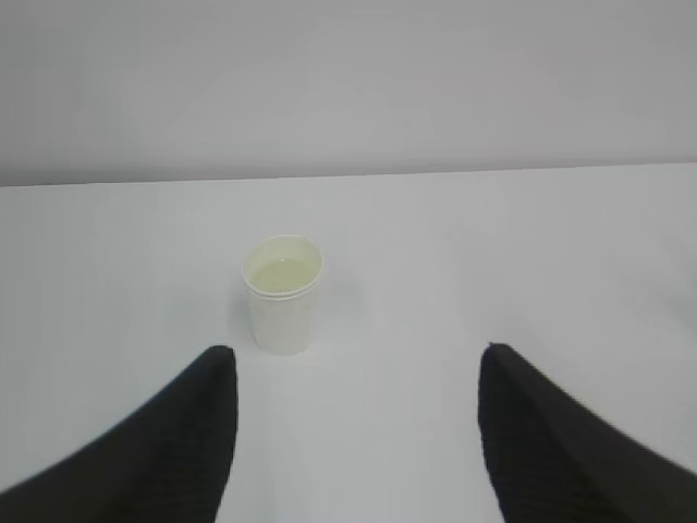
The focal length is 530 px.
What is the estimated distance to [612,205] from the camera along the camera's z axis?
2.138ft

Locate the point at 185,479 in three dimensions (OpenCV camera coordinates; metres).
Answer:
(-0.026, 0.038, 0.087)

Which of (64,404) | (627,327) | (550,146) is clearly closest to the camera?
(64,404)

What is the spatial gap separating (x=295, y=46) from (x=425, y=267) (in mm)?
284

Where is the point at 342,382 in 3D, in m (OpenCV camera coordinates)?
(-0.005, 0.110, 0.423)

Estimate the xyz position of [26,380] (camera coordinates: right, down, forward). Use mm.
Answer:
(-247, 105, 414)

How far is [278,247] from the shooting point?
42.7 centimetres

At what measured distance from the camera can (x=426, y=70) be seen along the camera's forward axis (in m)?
0.644

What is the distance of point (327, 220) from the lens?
23.41 inches

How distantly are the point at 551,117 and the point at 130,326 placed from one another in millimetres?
580

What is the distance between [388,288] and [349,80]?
27.1cm

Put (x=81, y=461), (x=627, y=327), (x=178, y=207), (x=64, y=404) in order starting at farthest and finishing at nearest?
1. (x=178, y=207)
2. (x=627, y=327)
3. (x=64, y=404)
4. (x=81, y=461)

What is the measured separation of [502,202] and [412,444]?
35.2cm

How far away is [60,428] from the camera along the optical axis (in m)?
0.385

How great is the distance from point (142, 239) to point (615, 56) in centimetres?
60.0

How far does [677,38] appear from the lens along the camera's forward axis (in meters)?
0.661

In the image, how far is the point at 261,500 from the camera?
34.9cm

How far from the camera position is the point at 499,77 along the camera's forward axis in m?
0.667

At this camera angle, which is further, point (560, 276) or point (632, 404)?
point (560, 276)

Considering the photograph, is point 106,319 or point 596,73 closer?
point 106,319

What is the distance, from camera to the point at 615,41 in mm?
652

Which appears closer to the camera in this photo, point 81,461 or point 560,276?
point 81,461

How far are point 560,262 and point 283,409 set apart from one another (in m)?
0.328
